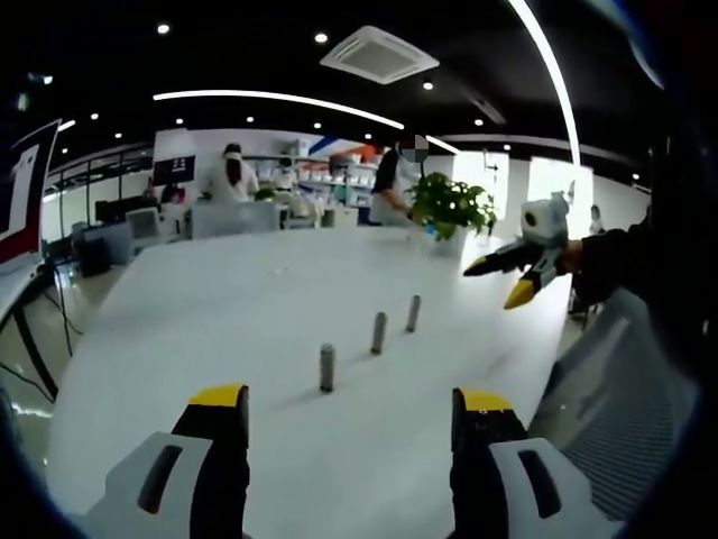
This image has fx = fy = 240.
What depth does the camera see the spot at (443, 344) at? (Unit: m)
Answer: 0.336 m
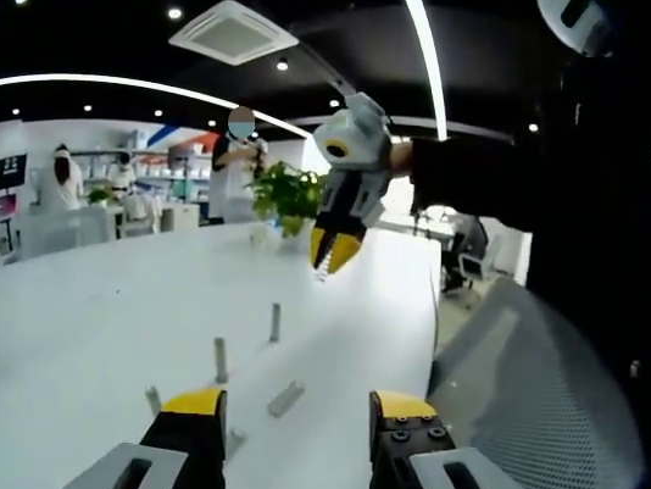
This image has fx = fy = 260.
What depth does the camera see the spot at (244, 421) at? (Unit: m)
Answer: 0.203 m
